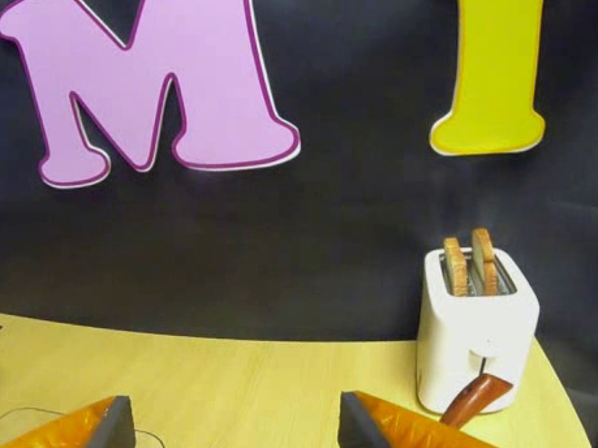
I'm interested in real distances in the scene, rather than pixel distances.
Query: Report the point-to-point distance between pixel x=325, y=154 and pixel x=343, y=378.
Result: 33.7 cm
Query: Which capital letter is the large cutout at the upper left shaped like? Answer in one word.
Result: M
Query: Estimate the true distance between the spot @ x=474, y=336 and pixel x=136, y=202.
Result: 44.2 cm
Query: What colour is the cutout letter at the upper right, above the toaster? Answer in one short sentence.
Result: The cutout letter at the upper right is yellow.
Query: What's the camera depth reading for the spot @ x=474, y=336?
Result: 38.1 cm
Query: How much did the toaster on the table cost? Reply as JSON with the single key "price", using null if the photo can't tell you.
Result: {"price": null}
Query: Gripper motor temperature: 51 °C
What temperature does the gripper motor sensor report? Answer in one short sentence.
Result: The gripper motor sensor reports 51 °C.
